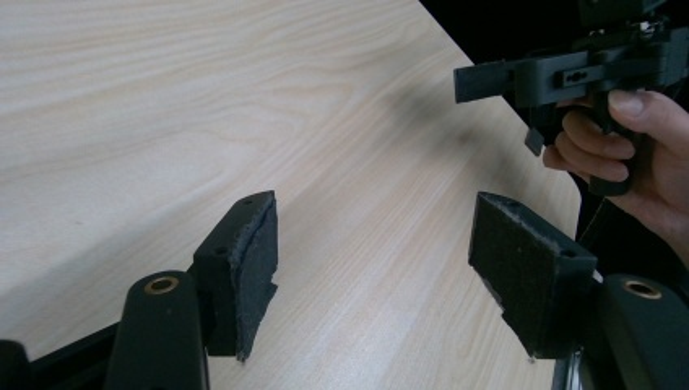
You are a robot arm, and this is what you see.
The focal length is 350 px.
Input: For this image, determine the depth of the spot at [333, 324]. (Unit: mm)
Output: 165 millimeters
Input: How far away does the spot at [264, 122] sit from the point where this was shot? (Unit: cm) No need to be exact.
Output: 20 centimeters
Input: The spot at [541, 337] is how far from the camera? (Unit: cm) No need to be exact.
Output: 7 centimeters
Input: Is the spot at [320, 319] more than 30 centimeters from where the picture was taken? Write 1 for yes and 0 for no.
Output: 0
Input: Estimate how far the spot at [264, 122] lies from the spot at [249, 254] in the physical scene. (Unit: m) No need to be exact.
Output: 0.14 meters
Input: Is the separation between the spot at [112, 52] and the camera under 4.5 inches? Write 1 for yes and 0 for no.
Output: 0
